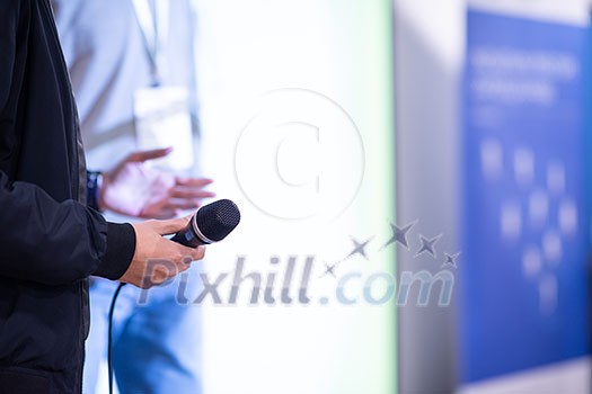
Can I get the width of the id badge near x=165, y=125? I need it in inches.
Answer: 3.4 inches
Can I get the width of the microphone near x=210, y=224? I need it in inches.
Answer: 2.0 inches
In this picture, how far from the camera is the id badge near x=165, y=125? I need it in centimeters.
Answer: 148.7 centimeters
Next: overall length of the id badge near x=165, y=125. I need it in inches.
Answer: 5.2 inches
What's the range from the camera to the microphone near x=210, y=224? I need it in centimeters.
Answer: 130.3 centimeters
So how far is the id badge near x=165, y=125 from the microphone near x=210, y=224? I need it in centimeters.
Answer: 25.0 centimeters
